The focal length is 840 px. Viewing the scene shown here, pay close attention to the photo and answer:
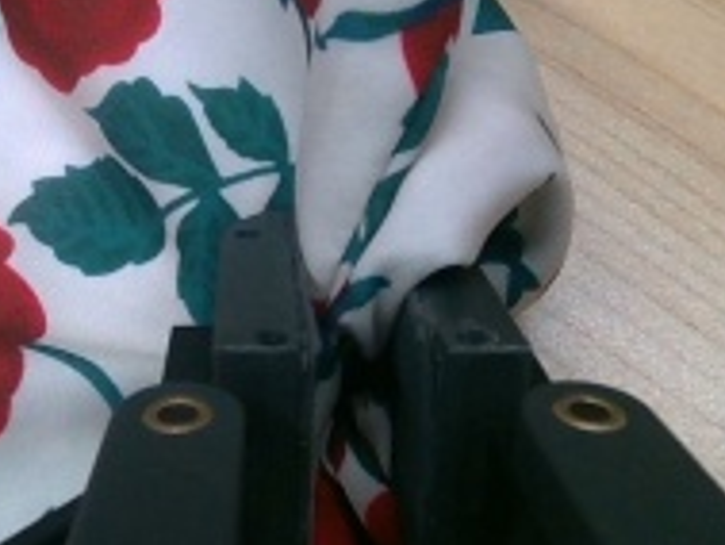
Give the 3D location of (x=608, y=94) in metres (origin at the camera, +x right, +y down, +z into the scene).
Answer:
(0.037, -0.027, 0.131)

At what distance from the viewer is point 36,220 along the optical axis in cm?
10.1

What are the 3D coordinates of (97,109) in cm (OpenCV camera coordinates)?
(-3.4, -2.1, 10.3)

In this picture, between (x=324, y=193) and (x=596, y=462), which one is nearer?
(x=596, y=462)

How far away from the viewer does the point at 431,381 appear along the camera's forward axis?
2.89 inches

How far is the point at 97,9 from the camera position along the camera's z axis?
10.2 centimetres

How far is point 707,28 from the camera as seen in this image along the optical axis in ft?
0.45

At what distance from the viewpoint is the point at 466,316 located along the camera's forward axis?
0.254ft

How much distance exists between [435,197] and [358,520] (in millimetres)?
34

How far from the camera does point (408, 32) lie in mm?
85

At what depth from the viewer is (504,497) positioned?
2.95 inches

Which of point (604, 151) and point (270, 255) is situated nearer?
point (270, 255)

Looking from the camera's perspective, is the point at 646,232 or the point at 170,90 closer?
the point at 170,90

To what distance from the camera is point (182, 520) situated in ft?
0.19

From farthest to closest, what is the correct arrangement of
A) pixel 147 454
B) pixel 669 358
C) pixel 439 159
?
pixel 669 358 → pixel 439 159 → pixel 147 454

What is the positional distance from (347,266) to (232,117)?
0.03 metres

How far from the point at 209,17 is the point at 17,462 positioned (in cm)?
5.6

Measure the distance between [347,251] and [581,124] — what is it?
0.185 ft

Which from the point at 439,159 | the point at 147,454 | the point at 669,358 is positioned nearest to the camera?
the point at 147,454

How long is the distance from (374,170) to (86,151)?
0.04 m

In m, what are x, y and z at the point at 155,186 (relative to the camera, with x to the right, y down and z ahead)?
(-0.025, -0.011, 0.100)

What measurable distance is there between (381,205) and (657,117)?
0.06 m

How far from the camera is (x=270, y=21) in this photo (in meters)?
0.10
